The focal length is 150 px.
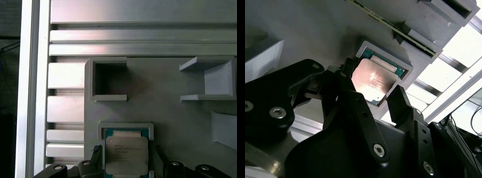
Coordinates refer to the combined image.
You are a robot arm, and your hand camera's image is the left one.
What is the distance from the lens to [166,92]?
171 millimetres

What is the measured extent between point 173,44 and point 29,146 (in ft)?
0.688

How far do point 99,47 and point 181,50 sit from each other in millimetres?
97

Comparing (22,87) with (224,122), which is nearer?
(224,122)

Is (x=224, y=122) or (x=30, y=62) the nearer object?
(x=224, y=122)

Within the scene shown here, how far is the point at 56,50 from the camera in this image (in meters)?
0.185

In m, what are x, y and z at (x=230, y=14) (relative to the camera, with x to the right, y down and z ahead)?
(0.132, -0.088, 0.180)

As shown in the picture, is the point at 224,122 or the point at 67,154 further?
the point at 67,154

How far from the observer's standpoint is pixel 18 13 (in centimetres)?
110.1

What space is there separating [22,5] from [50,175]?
0.201 metres

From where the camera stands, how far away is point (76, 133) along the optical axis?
178 mm

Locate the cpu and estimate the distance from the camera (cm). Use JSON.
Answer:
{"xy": [126, 156], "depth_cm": 15.3}

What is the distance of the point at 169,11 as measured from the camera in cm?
18.3

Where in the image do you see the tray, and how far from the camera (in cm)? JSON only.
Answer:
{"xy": [165, 112], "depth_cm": 16.9}

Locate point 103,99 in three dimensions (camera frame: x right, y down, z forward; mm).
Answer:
(-13, 9, 134)

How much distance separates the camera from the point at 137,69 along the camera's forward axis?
0.571 ft

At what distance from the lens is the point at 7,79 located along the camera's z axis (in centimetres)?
106.0

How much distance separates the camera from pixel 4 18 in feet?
3.629

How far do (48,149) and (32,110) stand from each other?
0.165 feet
